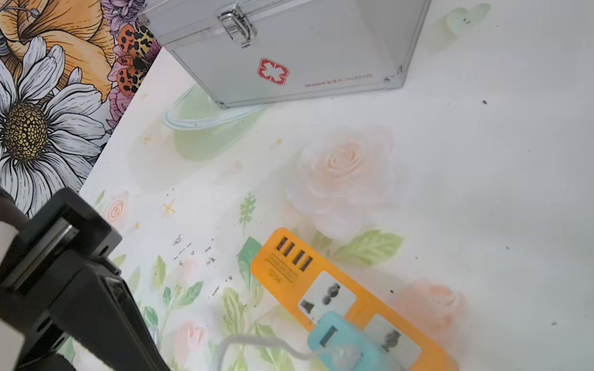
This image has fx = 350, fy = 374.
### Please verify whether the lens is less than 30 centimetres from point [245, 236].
No

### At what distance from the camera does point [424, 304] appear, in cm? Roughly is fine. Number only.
27

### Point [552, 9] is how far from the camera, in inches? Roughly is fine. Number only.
14

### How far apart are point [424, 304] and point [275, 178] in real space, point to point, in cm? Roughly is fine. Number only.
19

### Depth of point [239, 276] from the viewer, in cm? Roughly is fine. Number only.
36

